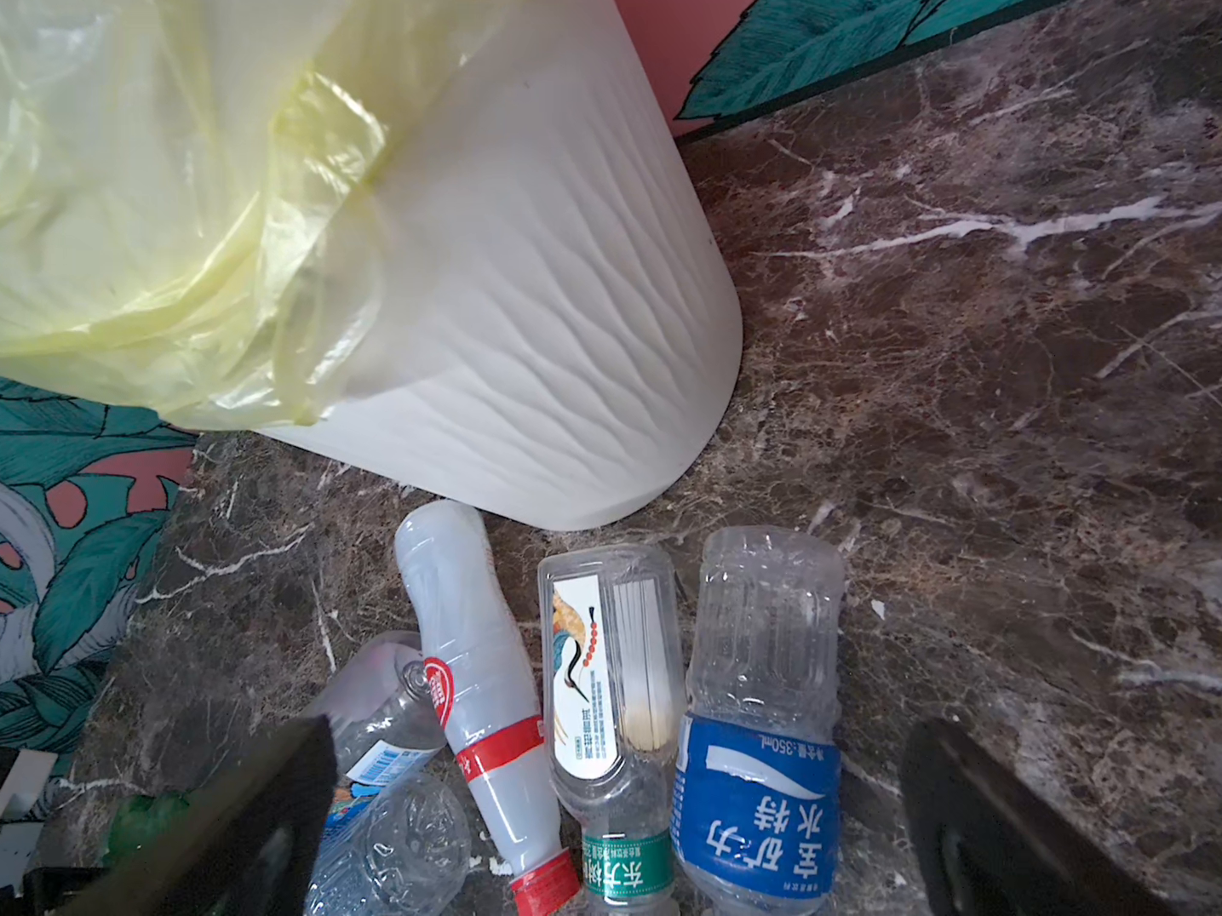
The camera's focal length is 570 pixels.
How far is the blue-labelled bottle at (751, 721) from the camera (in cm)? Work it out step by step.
True size ≈ 5.7 cm
Edges: (685, 720), (834, 723)
Apparent size = √((834 − 685)² + (723 − 720)²) = 149 px
Depth = focal length × true size / apparent size = 570 × 5.7 / 149 = 21.8 cm
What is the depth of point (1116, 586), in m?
0.22
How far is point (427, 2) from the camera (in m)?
0.13
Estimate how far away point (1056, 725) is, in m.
0.22
